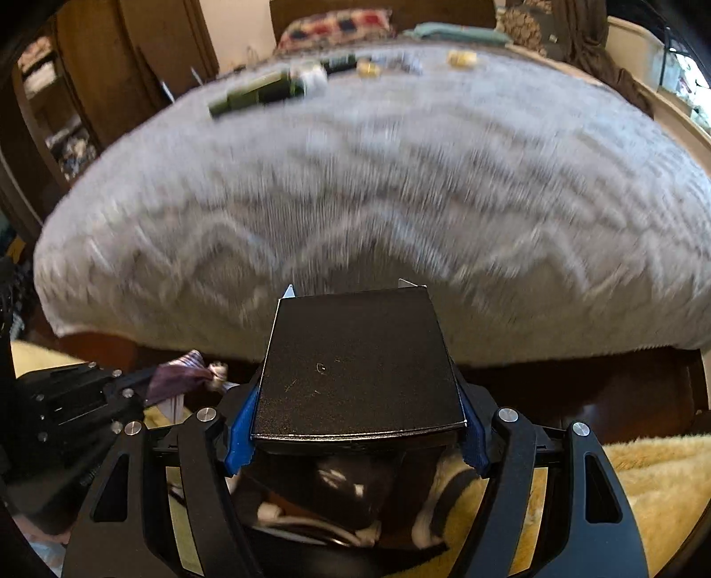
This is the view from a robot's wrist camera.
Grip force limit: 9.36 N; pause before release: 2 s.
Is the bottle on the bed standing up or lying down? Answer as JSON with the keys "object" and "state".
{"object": "bottle", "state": "lying down"}
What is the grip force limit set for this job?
The grip force limit is 9.36 N.
which one is more distant pixel (279, 96) or pixel (385, 223)
pixel (279, 96)
I'd like the distance from the camera to the point at (180, 378). Report lengths in cm. Digits only.
13.3
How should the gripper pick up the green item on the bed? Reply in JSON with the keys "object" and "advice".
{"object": "green bottle", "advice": "Free the gripper first, then close the jaws gently across the sides of the bottle's body and lift slowly, as the bed is soft and the bottle could roll."}
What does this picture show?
A gripper holds a black box in front of a bed with a pale, zigzag-textured cover, on which a green bottle and some other small items are lying.
Identify whichever of pixel (348, 419) and pixel (154, 373) lies farther from the camera.
pixel (154, 373)
Under 4 centimeters from the camera, the flat black box at (355, 368)? (yes/no)
no
